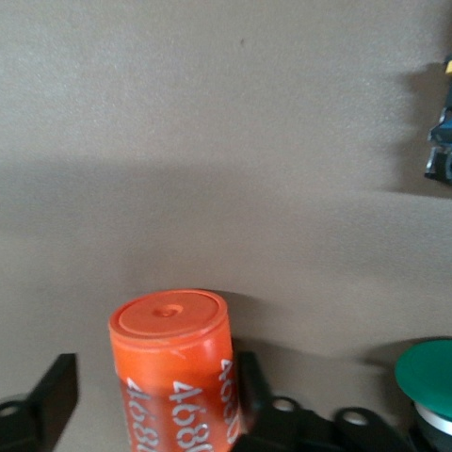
If the robot grabbed the orange cylinder @ <170, 336> when it meant to grab the green-capped button @ <438, 371>, did it err to the right or left?
[1] left [2] right
Answer:
[1]
To put the green-capped button @ <438, 371> on the opposite side of the orange cylinder @ <170, 336> in the camera's view, should it be moved left or right?
[1] right [2] left
Answer:
[2]
